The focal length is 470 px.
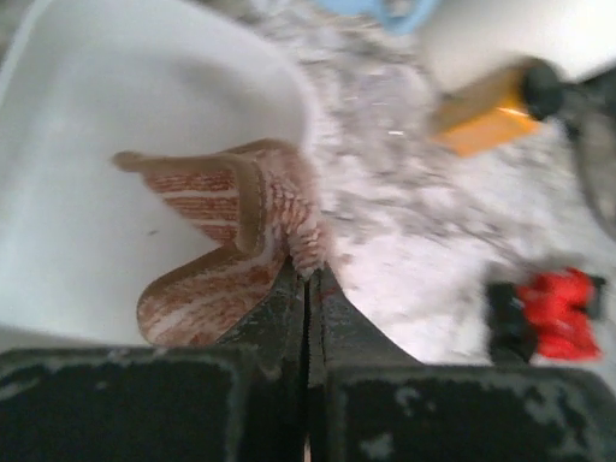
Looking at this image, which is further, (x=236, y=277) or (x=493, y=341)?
(x=493, y=341)

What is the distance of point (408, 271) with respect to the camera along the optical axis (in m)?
0.388

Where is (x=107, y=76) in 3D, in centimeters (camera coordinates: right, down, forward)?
(-12.8, -9.8, 29.6)

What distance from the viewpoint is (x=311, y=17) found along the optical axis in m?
0.374

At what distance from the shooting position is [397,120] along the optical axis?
0.400m

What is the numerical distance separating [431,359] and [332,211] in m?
0.148

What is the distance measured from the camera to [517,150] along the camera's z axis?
465mm

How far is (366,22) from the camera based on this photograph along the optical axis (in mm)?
393

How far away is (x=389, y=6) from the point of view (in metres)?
0.371

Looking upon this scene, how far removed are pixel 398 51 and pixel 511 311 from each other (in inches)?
9.66

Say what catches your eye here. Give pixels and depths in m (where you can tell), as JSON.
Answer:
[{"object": "red-striped cloth", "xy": [221, 247]}, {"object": "white storage basket", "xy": [77, 137], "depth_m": 0.286}]

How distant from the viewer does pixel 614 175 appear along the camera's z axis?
449 mm

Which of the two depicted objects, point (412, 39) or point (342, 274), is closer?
point (342, 274)

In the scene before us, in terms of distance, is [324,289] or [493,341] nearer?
[324,289]

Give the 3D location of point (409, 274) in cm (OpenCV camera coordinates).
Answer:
(8.4, 3.6, 38.8)

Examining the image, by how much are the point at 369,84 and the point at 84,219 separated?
9.64 inches

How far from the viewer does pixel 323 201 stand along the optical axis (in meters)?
0.360

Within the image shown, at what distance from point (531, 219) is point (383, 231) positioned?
0.179 metres
